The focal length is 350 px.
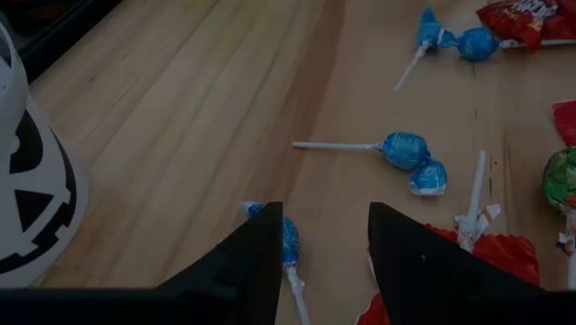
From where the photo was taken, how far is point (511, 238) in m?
0.149

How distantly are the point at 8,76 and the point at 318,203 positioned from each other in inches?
6.15

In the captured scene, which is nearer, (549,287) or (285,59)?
(549,287)

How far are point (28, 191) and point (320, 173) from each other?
5.79 inches

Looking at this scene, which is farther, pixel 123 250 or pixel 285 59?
pixel 285 59

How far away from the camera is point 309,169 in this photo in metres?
0.205

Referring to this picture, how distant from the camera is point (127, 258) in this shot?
0.188m

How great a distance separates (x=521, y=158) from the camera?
0.602ft

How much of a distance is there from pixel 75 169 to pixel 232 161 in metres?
0.095

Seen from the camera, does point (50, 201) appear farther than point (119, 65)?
No

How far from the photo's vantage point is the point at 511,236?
0.150 metres

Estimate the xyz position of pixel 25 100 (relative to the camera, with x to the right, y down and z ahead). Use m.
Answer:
(-0.125, -0.030, 0.170)

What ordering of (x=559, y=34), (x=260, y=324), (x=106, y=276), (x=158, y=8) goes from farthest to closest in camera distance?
1. (x=158, y=8)
2. (x=559, y=34)
3. (x=106, y=276)
4. (x=260, y=324)

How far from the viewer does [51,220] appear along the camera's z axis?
0.187 metres

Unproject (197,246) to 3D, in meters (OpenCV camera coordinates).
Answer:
(-0.047, 0.044, 0.186)

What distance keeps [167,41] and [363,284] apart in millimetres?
284

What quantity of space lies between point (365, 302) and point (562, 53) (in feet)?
0.710

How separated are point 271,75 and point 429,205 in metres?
0.153

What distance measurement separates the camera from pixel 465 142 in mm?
196

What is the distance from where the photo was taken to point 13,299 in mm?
35

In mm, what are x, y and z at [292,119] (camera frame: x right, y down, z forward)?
(3, -29, 234)

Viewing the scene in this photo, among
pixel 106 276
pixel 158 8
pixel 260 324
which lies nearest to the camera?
pixel 260 324

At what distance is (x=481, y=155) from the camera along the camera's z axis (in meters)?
0.187
